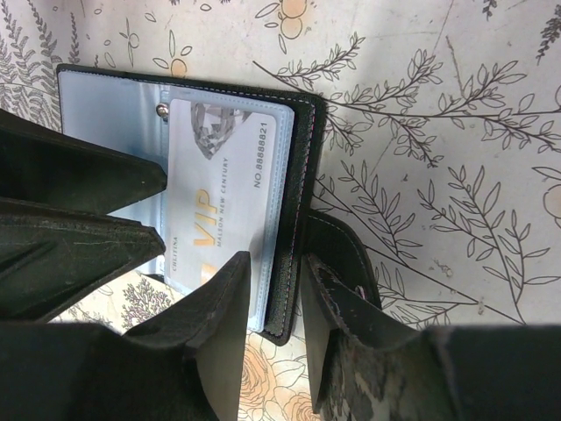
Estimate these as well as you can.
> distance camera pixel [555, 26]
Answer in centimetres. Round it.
10 cm
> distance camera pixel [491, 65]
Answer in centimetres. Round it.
11 cm
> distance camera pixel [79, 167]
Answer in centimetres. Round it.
16 cm
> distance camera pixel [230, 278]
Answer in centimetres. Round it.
11 cm
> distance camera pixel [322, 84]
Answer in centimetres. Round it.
13 cm
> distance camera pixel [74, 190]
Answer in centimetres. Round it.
17 cm
